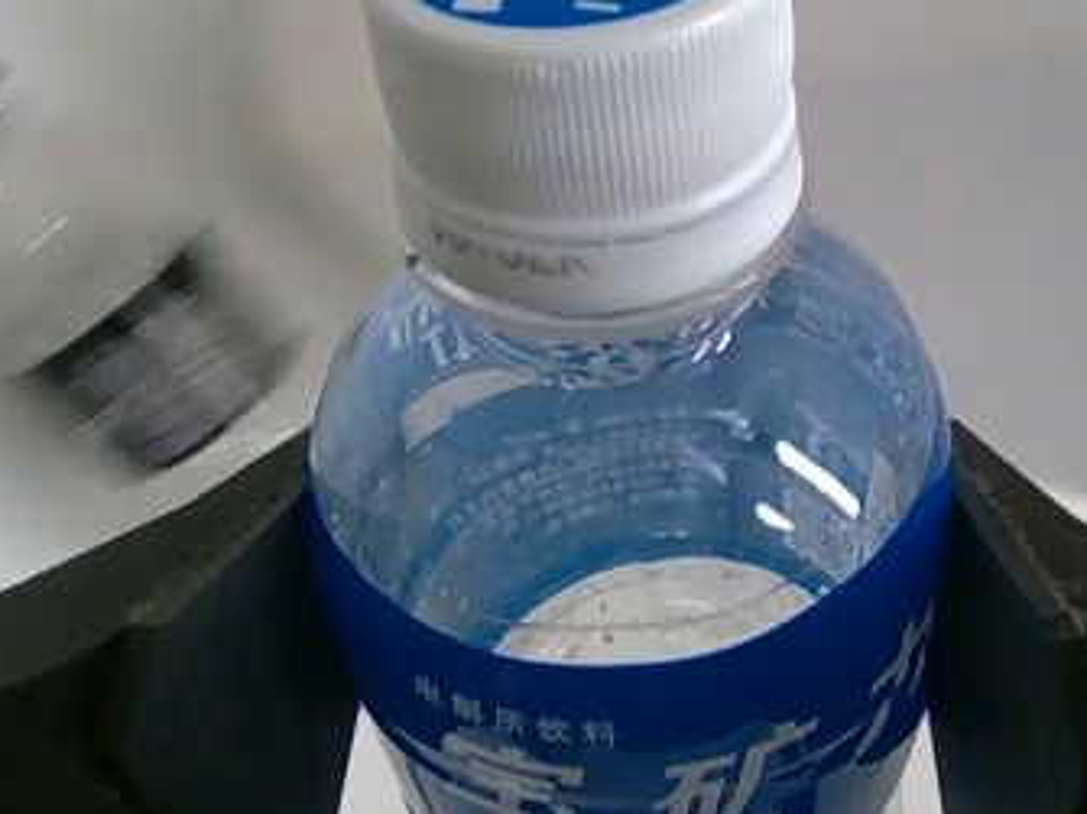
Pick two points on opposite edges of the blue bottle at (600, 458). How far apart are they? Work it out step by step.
Actual size ≈ 5.3 cm
Edge pixels: (313, 458), (945, 458)
Size in pixels = 945 − 313 = 632 px
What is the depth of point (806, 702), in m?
0.099
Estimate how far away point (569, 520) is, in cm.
9.5
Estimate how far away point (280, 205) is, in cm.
37.9
